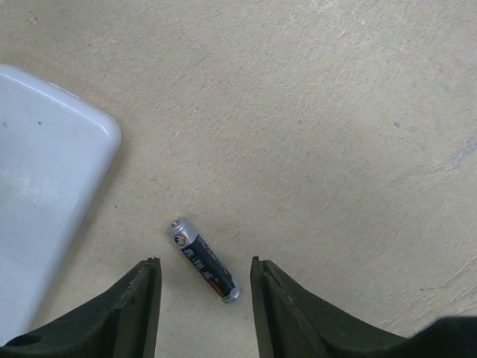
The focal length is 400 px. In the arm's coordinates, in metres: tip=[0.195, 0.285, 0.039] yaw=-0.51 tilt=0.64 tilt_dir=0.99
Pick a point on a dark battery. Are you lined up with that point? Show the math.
Dark battery: pixel (197, 253)
Going straight down, the gripper lands at: (205, 245)
Gap right in the image ≈ -0.003 m
Gap up in the image ≈ -0.003 m
Image right, in the arm's axes = (cos(yaw), sin(yaw)) = (cos(-0.51), sin(-0.51)) = (0.873, -0.488)
Image up, in the arm's axes = (-sin(yaw), cos(yaw)) = (0.488, 0.873)
Move = gap right * image right + gap up * image up = -0.003 * (0.873, -0.488) + (-0.003) * (0.488, 0.873) = (-0.004, -0.001) m
Goal = tip + move = (0.195, 0.285) + (-0.004, -0.001) = (0.191, 0.284) m
Length of the move = sqrt((-0.004)^2 + (-0.001)^2) = 0.004 m
Lined up (within 0.02 m)? 0.004 < 0.02, so yes
